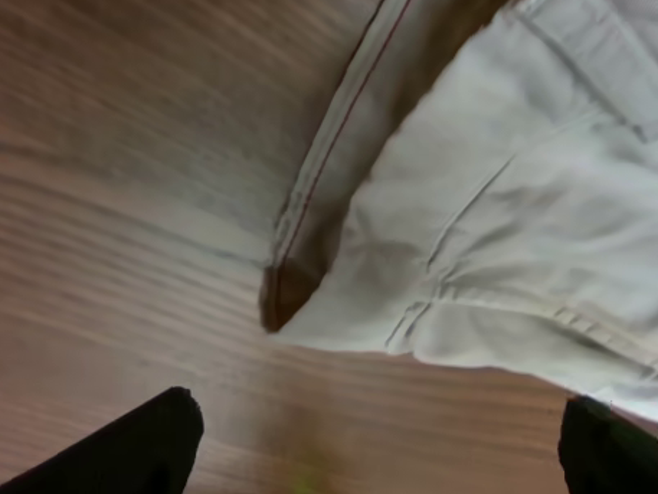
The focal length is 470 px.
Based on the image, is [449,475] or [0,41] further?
[449,475]

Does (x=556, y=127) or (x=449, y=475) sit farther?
(x=449, y=475)

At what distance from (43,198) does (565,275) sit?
0.208 meters

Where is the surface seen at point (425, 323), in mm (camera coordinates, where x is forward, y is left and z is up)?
(205, -43, -34)

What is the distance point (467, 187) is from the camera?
17.7 centimetres

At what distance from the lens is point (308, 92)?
0.525 feet

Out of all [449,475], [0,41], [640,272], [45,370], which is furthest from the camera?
[449,475]

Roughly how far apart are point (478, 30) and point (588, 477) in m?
0.132

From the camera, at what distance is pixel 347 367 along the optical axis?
22.3 cm

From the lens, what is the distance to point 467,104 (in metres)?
0.160

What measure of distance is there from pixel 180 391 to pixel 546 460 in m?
0.248

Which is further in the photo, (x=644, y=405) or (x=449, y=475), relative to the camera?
(x=449, y=475)

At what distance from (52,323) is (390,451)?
0.177m

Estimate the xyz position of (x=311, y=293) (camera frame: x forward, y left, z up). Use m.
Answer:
(0.202, 0.007, -0.020)

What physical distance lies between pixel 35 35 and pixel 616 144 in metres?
0.201

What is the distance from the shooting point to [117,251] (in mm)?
193

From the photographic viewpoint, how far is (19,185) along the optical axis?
0.180 m

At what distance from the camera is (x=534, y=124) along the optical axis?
0.164 meters

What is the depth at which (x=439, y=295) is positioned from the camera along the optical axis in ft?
0.648

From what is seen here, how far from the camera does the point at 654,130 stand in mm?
163

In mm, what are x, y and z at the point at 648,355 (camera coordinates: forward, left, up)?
(210, -156, -53)

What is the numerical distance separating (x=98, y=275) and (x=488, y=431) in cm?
20.6

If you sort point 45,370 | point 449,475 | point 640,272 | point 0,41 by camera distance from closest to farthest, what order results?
point 0,41, point 640,272, point 45,370, point 449,475
